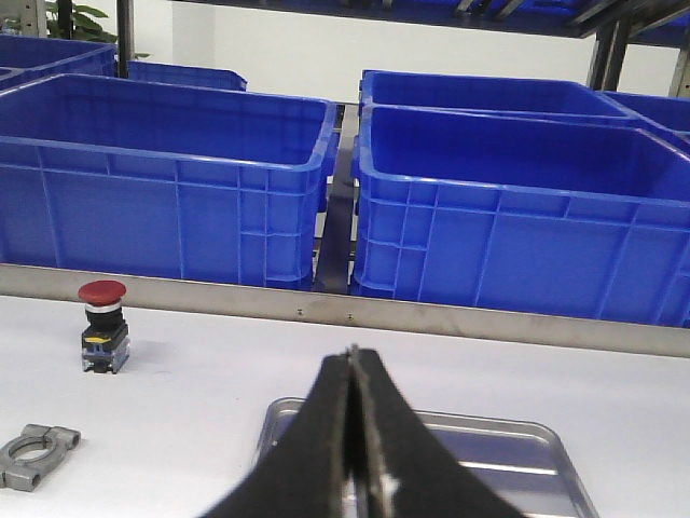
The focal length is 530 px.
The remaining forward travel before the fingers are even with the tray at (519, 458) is 228 millimetres.
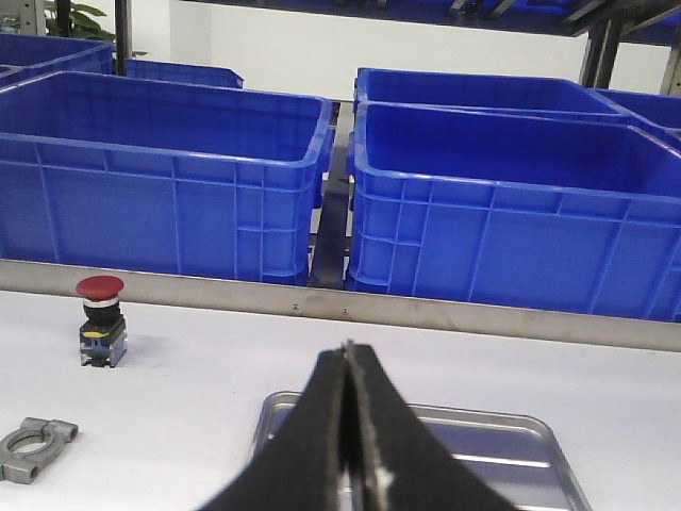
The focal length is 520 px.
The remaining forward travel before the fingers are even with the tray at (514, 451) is 227 millimetres.
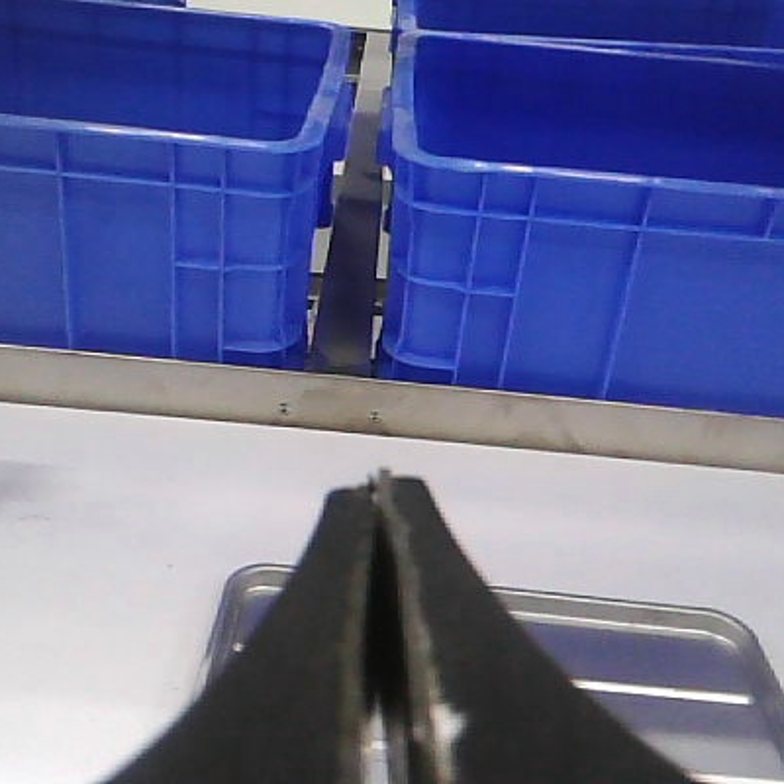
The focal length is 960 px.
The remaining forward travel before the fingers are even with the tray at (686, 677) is 227 millimetres.
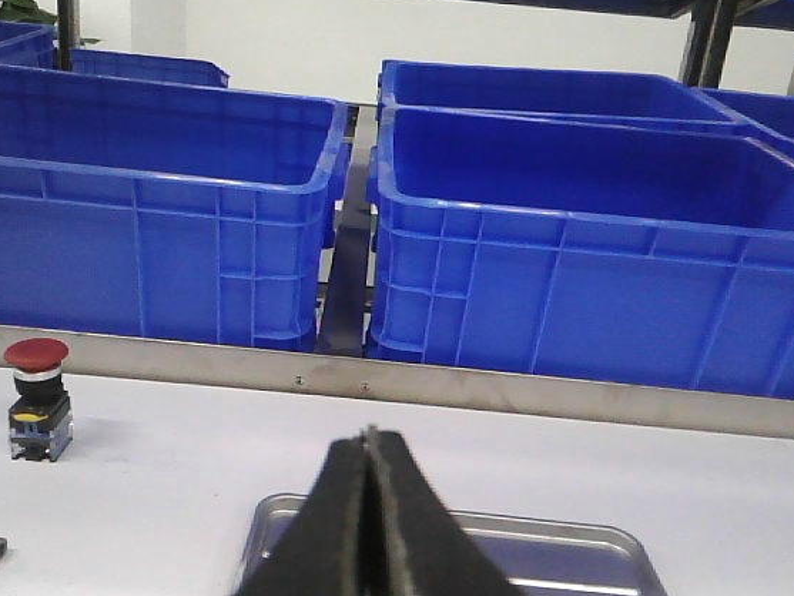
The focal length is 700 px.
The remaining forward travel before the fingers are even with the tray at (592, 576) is 226 millimetres.
